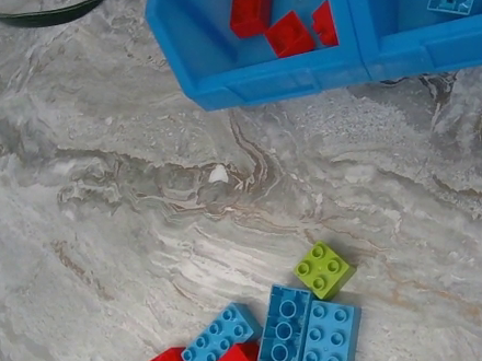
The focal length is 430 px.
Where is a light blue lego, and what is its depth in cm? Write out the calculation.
Location: (333, 322)
Endpoints: (305, 347), (353, 354)
Span in pixels = sqrt((353 - 305)^2 + (354 - 347)^2) = 49 px
True span: about 3.4 cm
Depth = focal length * true span / span in pixels = 430 * 3.4 / 49 = 29.8 cm
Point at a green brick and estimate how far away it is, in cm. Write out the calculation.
Location: (324, 271)
Endpoints: (305, 255), (340, 287)
Span in pixels = sqrt((340 - 305)^2 + (287 - 255)^2) = 47 px
True span: about 3.4 cm
Depth = focal length * true span / span in pixels = 430 * 3.4 / 47 = 31.1 cm
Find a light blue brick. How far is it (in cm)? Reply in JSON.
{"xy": [280, 354], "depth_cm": 31.2}
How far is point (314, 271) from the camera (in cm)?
31.2
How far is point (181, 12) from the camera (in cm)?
34.1
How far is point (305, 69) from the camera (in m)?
0.313
